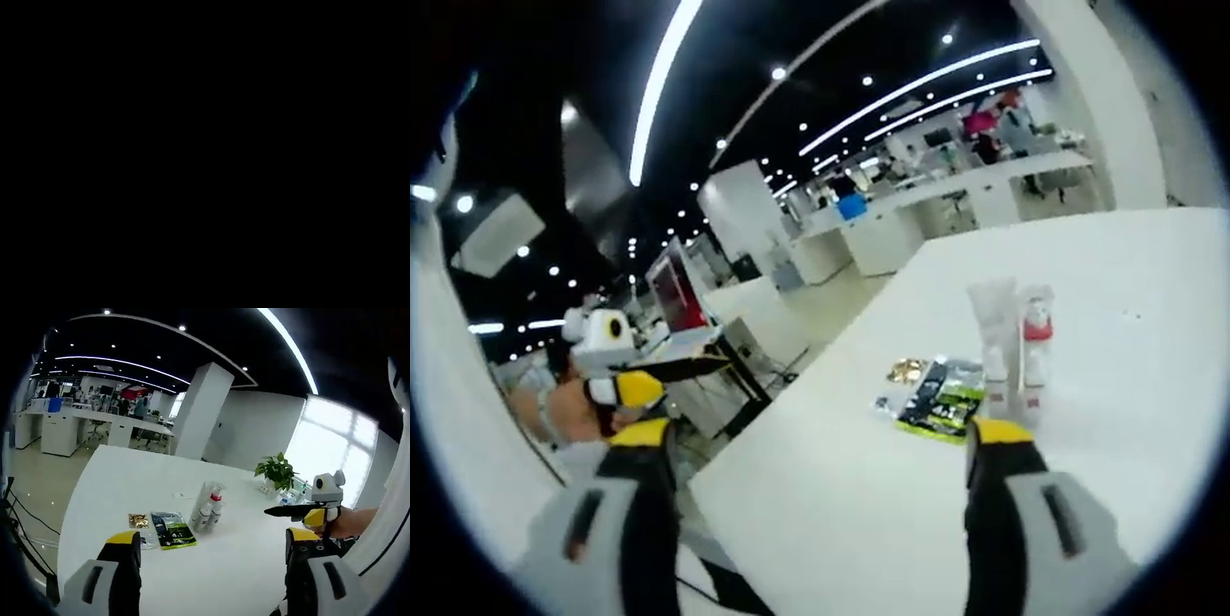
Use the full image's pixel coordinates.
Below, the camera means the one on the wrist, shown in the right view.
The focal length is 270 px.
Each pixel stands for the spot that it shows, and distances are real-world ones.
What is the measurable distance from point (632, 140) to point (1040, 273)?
3.096 meters

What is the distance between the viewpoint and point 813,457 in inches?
15.00

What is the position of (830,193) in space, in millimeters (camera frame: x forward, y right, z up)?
(4625, 140, 2062)

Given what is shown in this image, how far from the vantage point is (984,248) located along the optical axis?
2.454 ft

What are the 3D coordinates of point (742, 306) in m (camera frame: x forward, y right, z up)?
(1.964, -0.599, -0.013)

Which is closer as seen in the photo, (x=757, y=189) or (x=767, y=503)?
(x=767, y=503)

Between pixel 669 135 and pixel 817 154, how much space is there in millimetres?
3405

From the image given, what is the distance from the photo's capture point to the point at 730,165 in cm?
430.0

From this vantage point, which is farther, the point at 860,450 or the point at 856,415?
the point at 856,415

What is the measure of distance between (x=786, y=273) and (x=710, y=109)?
9.025 feet

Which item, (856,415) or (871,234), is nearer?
(856,415)

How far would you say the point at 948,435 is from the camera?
0.299 meters

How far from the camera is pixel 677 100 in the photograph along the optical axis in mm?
1882

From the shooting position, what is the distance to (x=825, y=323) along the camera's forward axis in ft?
8.802

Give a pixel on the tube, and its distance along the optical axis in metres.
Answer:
(993, 337), 0.248 metres

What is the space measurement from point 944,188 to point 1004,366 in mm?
2629

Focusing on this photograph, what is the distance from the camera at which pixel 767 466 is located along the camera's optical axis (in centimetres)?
39.8

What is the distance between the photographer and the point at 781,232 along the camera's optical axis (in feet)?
13.704
